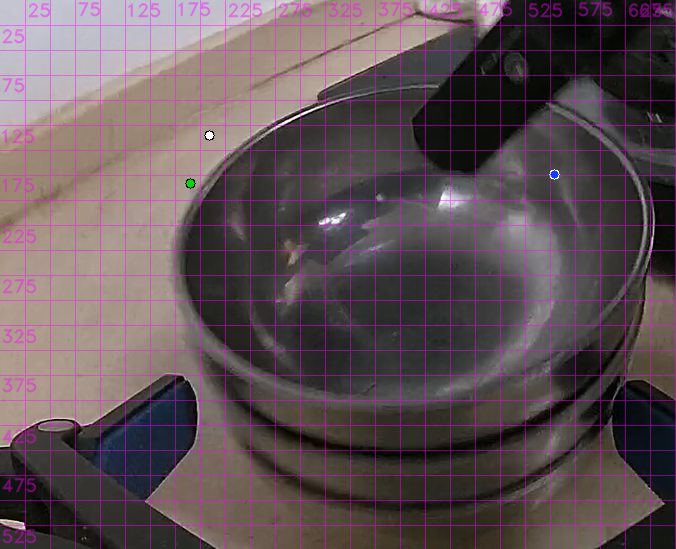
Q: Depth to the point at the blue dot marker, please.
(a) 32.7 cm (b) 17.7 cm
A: (b)
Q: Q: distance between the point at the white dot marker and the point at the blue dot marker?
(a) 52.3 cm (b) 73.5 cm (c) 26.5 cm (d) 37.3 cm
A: (c)
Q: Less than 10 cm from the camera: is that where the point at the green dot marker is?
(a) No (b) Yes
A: (a)
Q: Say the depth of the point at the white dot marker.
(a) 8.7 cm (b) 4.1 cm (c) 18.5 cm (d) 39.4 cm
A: (d)
